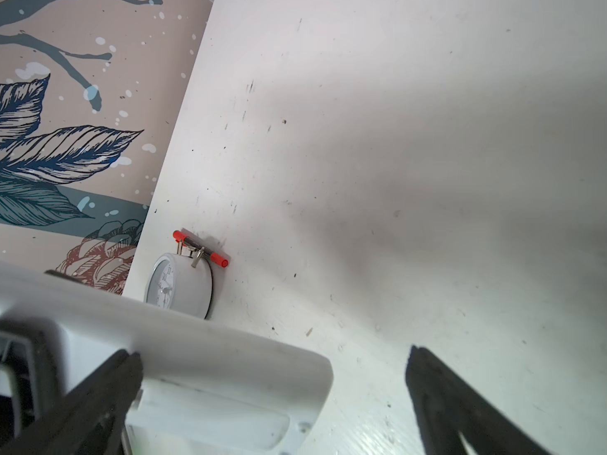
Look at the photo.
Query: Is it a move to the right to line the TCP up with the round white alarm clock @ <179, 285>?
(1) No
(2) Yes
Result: 1
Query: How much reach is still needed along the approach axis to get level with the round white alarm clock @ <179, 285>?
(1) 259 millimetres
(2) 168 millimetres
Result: 2
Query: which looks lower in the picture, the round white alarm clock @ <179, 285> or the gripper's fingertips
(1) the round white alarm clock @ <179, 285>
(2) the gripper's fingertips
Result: 2
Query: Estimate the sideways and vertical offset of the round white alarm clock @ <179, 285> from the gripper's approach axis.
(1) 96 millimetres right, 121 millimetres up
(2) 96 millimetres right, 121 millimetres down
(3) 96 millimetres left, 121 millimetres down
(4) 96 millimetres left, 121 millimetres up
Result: 3
